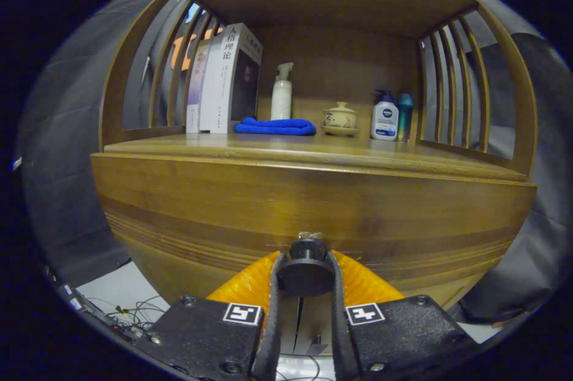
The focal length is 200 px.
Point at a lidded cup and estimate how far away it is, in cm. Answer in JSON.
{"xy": [340, 118], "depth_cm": 38.2}
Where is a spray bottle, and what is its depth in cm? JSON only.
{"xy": [281, 92], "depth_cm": 39.9}
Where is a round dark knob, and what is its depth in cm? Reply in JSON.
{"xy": [307, 267], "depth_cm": 10.4}
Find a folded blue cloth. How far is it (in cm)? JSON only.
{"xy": [275, 127], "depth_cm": 32.5}
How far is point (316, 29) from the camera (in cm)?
38.4
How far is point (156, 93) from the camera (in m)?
0.222
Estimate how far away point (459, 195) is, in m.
0.131
